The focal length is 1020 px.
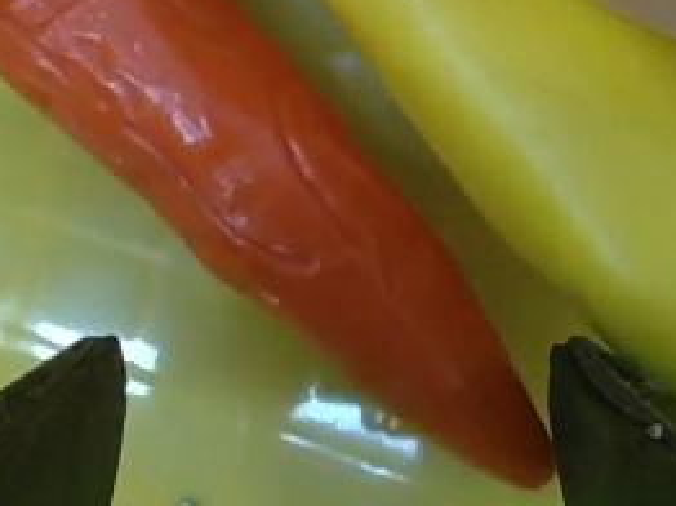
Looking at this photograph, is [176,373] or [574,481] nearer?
[574,481]

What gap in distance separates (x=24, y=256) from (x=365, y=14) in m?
0.085

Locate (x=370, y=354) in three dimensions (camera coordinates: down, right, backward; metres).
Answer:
(0.013, 0.004, -0.135)

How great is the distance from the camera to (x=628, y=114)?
118 mm

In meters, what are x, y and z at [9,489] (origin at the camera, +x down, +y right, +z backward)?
(0.023, -0.032, -0.099)

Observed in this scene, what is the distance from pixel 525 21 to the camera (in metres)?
0.119

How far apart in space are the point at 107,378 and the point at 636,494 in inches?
2.79

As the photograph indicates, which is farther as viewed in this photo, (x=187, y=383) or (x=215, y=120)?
(x=187, y=383)

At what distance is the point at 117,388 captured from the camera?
0.472ft

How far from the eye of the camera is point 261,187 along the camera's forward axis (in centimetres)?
13.3

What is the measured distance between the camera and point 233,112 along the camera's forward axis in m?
0.132

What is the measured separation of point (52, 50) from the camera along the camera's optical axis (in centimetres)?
13.3

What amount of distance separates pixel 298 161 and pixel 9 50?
0.135ft

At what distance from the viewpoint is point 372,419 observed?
0.576 ft

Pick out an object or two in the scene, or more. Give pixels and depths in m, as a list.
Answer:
- yellow banana (501, 37): 0.119 m
- red pepper (140, 63): 0.132 m

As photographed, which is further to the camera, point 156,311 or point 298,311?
point 156,311

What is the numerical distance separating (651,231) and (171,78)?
0.063 metres

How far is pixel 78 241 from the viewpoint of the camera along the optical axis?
6.94 inches
